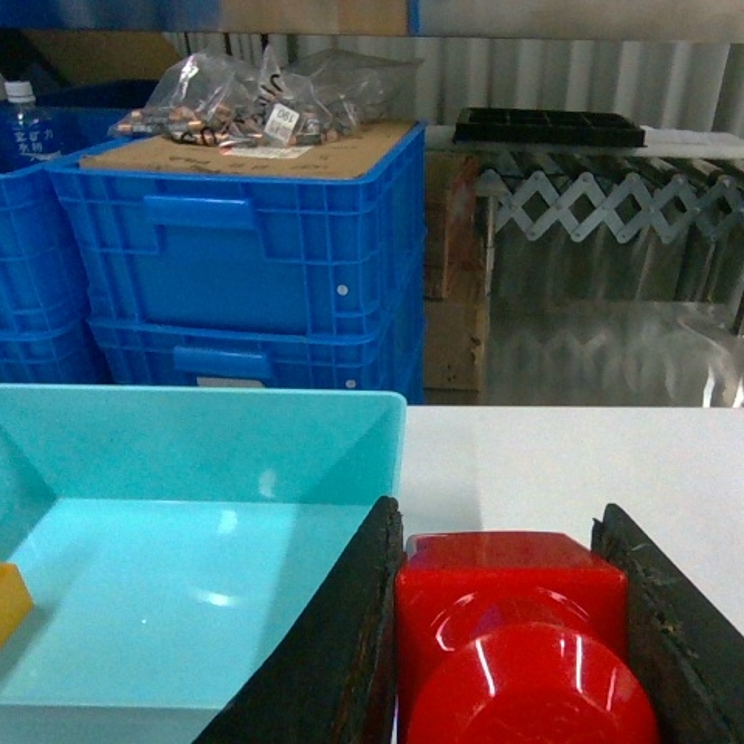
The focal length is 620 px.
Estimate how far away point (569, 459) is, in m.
0.56
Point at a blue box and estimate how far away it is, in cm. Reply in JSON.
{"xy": [171, 523], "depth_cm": 46.7}
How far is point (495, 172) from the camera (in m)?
1.43
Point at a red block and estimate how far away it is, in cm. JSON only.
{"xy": [512, 619], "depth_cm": 7.5}
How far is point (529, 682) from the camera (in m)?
0.07
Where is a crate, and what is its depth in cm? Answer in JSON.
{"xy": [303, 256], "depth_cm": 59.7}
